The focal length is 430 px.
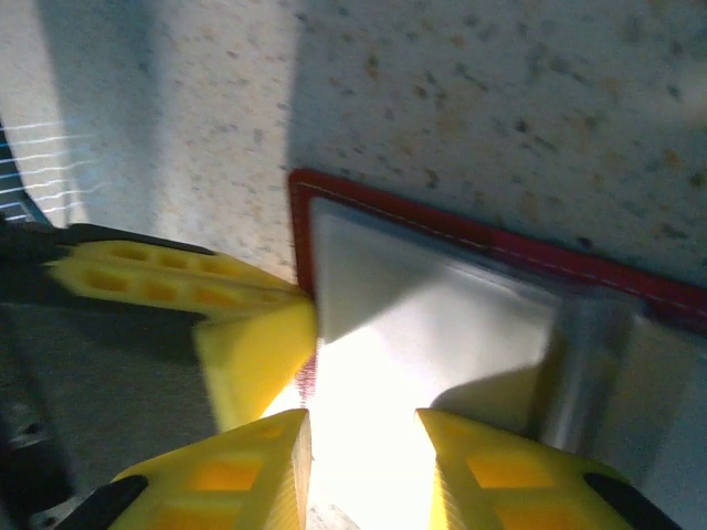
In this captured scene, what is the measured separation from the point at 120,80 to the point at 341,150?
0.132 meters

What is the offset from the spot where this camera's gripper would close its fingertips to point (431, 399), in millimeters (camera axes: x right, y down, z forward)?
(15, -7, -1)

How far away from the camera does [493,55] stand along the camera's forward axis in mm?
67

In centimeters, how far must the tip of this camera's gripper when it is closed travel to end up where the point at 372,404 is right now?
1.6

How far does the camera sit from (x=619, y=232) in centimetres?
6.3

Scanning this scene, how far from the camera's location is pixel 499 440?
0.073 m

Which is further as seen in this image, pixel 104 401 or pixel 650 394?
pixel 104 401

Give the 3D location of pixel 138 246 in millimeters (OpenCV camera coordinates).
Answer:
(-59, -6, 117)

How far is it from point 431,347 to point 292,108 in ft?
0.216

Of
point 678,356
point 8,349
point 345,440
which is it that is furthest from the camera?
point 345,440

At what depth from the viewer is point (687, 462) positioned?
0.064 meters

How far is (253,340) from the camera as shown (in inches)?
3.89

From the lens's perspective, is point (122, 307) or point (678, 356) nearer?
point (678, 356)

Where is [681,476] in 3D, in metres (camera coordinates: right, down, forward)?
(0.050, 0.032, 0.065)

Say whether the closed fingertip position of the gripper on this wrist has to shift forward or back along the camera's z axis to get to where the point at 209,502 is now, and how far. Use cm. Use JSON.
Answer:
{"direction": "back", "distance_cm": 3.6}

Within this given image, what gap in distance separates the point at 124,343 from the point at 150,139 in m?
0.118

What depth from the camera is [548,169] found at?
0.220ft

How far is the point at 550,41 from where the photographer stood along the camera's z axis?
6.1 centimetres

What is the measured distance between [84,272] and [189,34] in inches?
3.07

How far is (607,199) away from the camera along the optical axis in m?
0.062

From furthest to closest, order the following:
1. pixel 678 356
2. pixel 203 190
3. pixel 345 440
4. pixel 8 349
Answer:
pixel 203 190, pixel 345 440, pixel 8 349, pixel 678 356

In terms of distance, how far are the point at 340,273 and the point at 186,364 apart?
0.039m

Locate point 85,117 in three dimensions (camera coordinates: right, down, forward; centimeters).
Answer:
(-14.4, -8.1, 22.8)

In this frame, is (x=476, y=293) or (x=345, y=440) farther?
(x=345, y=440)

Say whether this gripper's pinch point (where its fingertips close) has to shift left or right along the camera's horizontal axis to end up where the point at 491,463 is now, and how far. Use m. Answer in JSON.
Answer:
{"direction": "right", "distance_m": 0.021}

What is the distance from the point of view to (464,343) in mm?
80

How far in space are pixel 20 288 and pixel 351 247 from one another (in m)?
0.066
